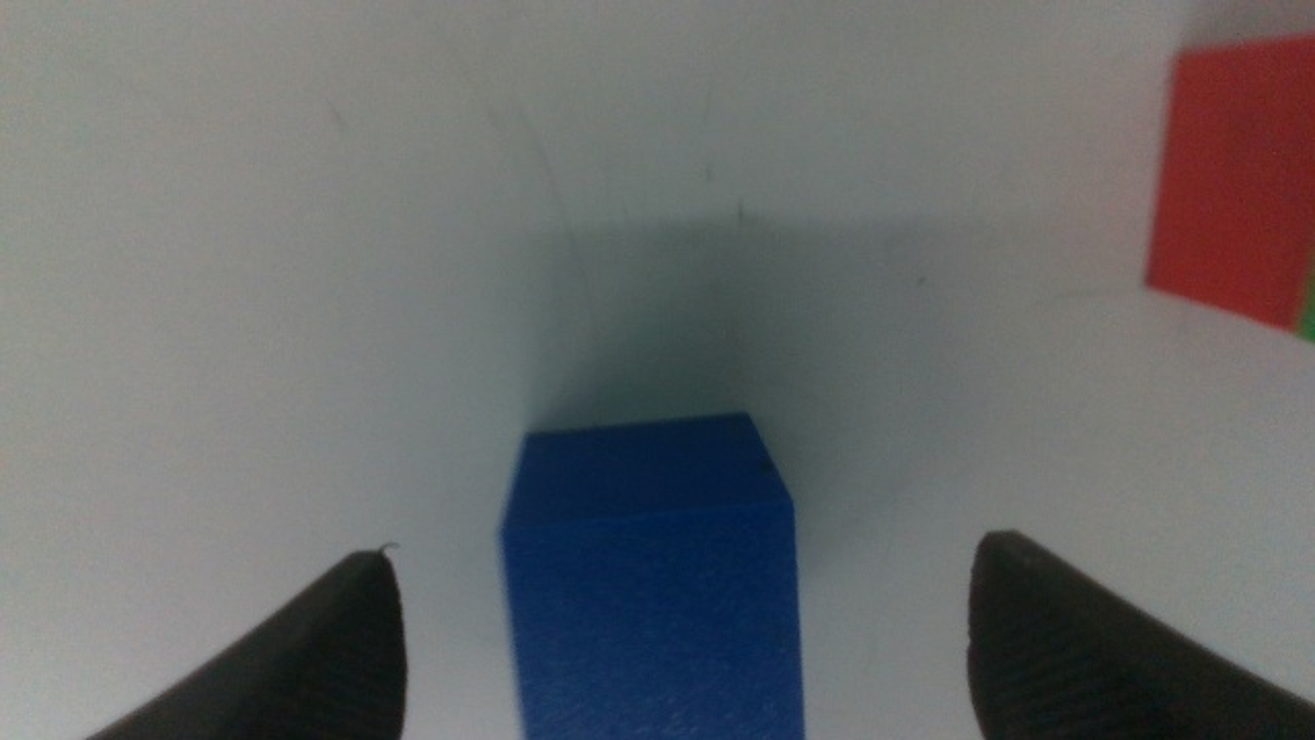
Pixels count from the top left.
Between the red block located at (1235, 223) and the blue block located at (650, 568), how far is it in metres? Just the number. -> 0.122
